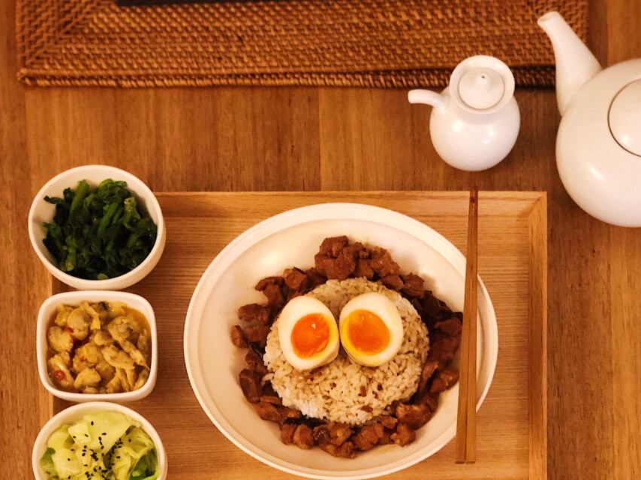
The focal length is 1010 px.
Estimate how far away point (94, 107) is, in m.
0.910
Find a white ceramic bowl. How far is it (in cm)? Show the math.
Pixel: (300, 251)
Edges: (190, 375), (480, 283)
Size in pixels = √((480 − 190)² + (375 − 283)²) = 304 px
Actual size ≈ 24.9 cm
Depth = focal length × actual size ÷ size in pixels = 1010 × 24.9 ÷ 304 = 82.7 cm
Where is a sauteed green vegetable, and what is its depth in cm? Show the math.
Pixel: (99, 230)
Edges: (42, 224), (156, 236)
Size in pixels = √((156 − 42)² + (236 − 224)²) = 115 px
Actual size ≈ 9.4 cm
Depth = focal length × actual size ÷ size in pixels = 1010 × 9.4 ÷ 115 = 82.6 cm
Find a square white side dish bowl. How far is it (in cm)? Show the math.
Pixel: (91, 298)
Edges: (40, 310), (155, 376)
Size in pixels = √((155 − 40)² + (376 − 310)²) = 133 px
Actual size ≈ 10.5 cm
Depth = focal length × actual size ÷ size in pixels = 1010 × 10.5 ÷ 133 = 79.7 cm
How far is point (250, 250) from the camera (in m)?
0.835
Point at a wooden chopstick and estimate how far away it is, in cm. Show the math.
Pixel: (469, 346)
Edges: (467, 463), (473, 190)
Size in pixels = √((473 − 467)² + (463 − 190)²) = 273 px
Actual size ≈ 20.7 cm
Depth = focal length × actual size ÷ size in pixels = 1010 × 20.7 ÷ 273 = 76.6 cm
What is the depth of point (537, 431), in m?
0.826
